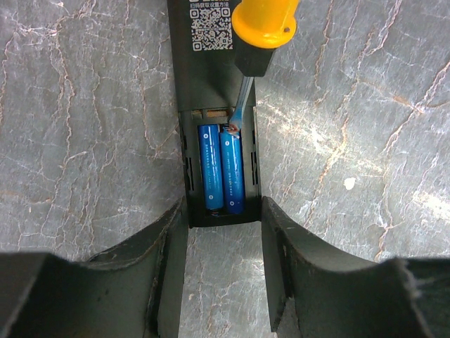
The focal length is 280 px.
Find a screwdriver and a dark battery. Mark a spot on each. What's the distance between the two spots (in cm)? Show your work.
Screwdriver: at (264, 24), depth ≈ 7.4 cm
Dark battery: at (230, 144), depth ≈ 13.8 cm
Offset across the image ≈ 2.8 cm
Depth offset = 13.8 - 7.4 = 6.4 cm
Distance = sqrt(offset across the image^2 + depth offset^2) = sqrt(2.8^2 + 6.4^2) = 7.0 cm
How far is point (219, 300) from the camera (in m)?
0.160
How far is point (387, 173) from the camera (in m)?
0.156
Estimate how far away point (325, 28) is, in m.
0.145
